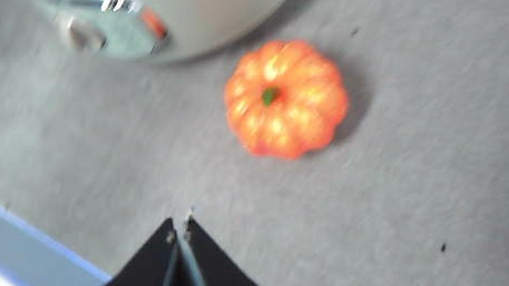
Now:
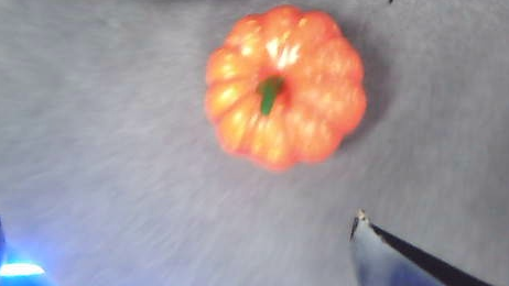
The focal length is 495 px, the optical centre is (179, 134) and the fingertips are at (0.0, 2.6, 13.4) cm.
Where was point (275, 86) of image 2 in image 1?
[273, 90]
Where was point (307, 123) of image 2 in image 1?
[302, 113]
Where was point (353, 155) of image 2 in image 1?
[350, 144]
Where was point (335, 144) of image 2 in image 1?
[328, 129]
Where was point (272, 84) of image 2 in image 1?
[270, 89]
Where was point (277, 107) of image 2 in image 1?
[278, 105]
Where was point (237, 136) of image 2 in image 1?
[253, 135]
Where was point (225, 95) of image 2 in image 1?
[239, 106]
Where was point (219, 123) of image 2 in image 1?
[239, 129]
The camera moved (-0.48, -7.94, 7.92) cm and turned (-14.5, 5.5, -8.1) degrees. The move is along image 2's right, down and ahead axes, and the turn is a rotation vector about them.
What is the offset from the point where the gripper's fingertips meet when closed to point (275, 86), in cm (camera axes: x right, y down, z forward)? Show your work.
In image 1: (273, 90)
Lens distortion: small
With the camera's turn undone = (273, 90) rotated by (14.5, -5.5, 8.1) degrees = (243, -29)
Parallax in y = -29 - 86 = -115 px
Pixels from centre = -29 - 134 = -163 px
Depth = (focal length · move down - pixels from centre · move ahead) / parallax = (495 · (-7.94) - (-163) · 7.92) / (-115) = (-3930.3 - (-1290.96)) / (-115) = -2639.34 / (-115) = 23.0 cm
Right of the camera = (x - centre x) · depth / focal length = (275 - 179) · 23.0 / 495 = 4.5 cm
Down from the camera = (y - centre y) · depth / focal length = (86 - 134) · 23.0 / 495 = -2.2 cm
From the fingertips = (right, down, depth) - fingertips = (4.5, -2.2, 23.0) - (0.0, 2.6, 13.4) = (4.5, -4.8, 9.6) cm
Would the fingertips close on that exact spot? no
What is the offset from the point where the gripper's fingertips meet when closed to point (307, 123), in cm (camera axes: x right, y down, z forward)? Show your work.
In image 1: (302, 113)
Lens distortion: small
With the camera's turn undone = (302, 113) rotated by (14.5, -5.5, 8.1) degrees = (267, 0)
Parallax in y = 0 - 123 = -123 px
Pixels from centre = 0 - 134 = -134 px
Depth = (focal length · move down - pixels from centre · move ahead) / parallax = (495 · (-7.94) - (-134) · 7.92) / (-123) = (-3930.3 - (-1061.28)) / (-123) = -2869.02 / (-123) = 23.3 cm
Right of the camera = (x - centre x) · depth / focal length = (307 - 179) · 23.3 / 495 = 6.0 cm
Down from the camera = (y - centre y) · depth / focal length = (123 - 134) · 23.3 / 495 = -0.5 cm
From the fingertips = (right, down, depth) - fingertips = (6.0, -0.5, 23.3) - (0.0, 2.6, 13.4) = (6.0, -3.1, 9.9) cm
Would the fingertips close on that exact spot? no
